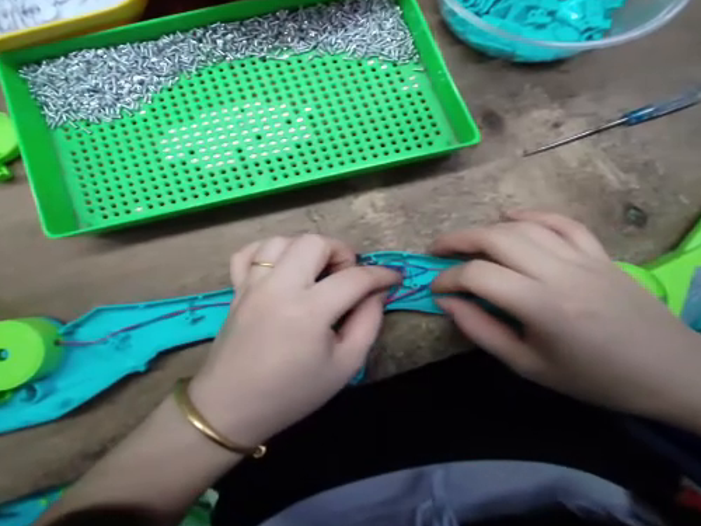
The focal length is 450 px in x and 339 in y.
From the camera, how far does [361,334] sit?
0.237 metres

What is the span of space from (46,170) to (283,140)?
0.448ft

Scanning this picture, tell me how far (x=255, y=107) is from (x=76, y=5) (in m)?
0.136

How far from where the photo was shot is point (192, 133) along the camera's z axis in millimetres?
257

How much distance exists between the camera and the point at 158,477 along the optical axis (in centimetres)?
22.3

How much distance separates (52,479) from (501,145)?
372mm

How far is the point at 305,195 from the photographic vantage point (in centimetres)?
27.4

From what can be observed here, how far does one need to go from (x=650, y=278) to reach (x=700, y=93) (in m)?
0.156

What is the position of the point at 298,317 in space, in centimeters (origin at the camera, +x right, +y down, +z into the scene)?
(-2.3, 3.0, 20.2)

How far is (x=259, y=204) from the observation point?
27.4cm

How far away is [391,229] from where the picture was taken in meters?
0.275

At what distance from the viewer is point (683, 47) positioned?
0.269 metres

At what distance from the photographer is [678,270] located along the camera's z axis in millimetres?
256

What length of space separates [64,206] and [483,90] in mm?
271

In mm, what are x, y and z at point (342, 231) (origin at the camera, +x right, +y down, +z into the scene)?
(-5, -26, 274)

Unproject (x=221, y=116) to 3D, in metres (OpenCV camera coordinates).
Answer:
(-0.079, -0.117, 0.256)

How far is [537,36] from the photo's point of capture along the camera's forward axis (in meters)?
0.247
